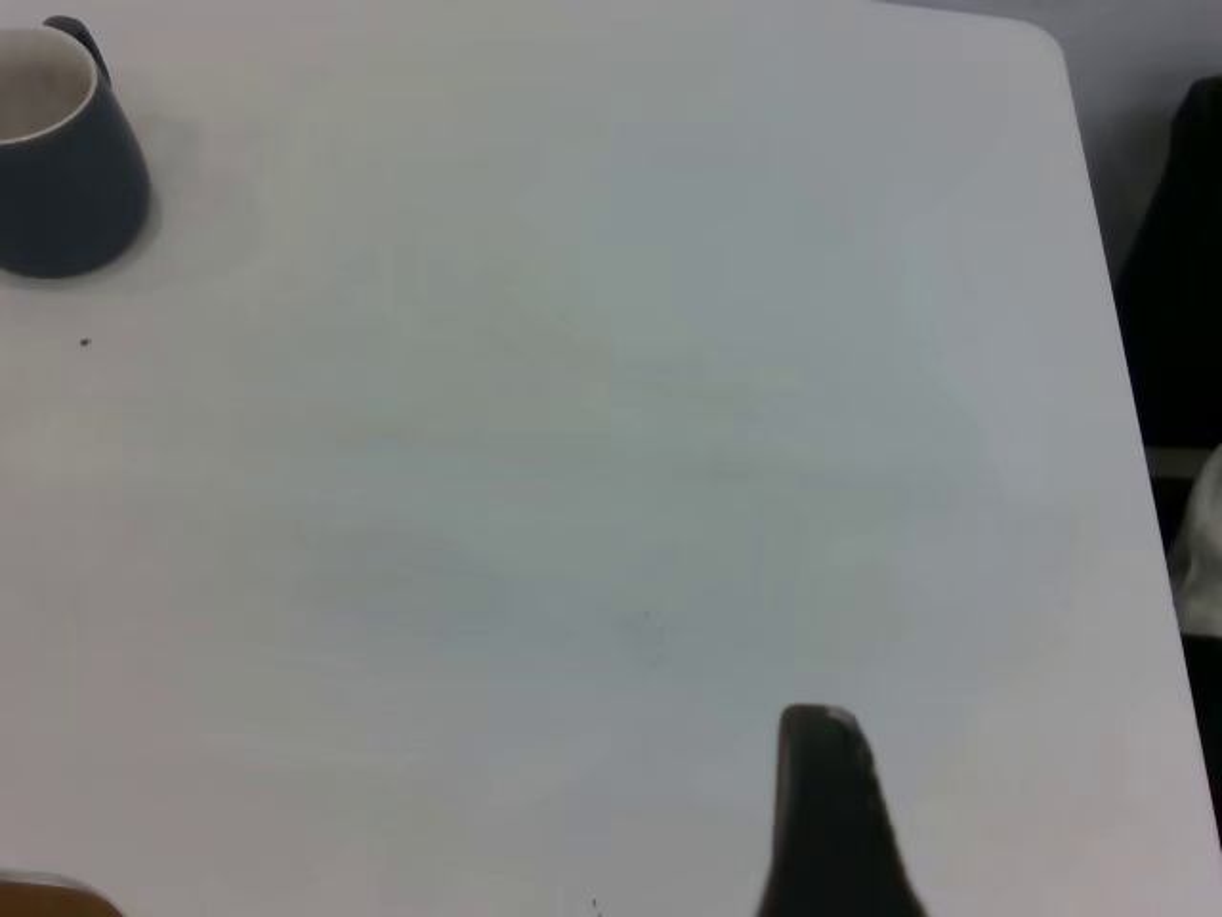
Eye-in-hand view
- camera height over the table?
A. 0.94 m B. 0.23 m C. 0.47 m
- C
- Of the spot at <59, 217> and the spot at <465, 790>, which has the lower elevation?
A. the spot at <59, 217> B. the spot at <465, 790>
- B
